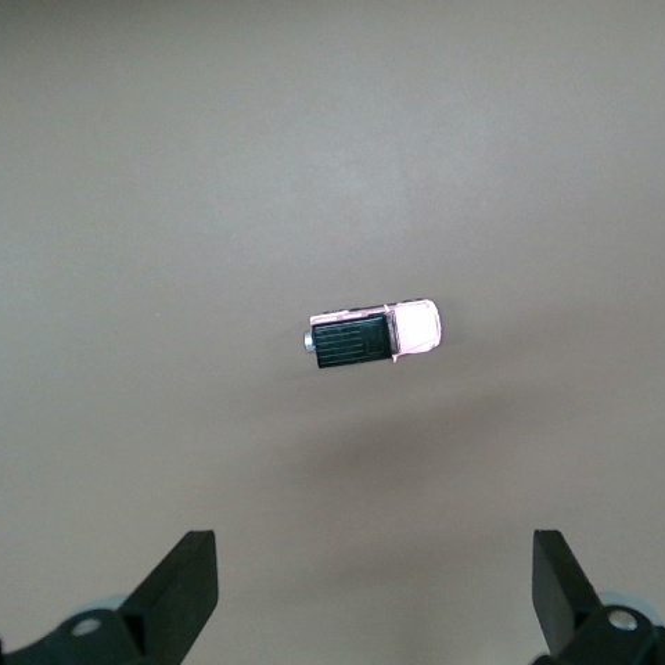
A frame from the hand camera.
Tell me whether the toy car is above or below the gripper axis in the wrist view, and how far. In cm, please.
4.0 cm up.
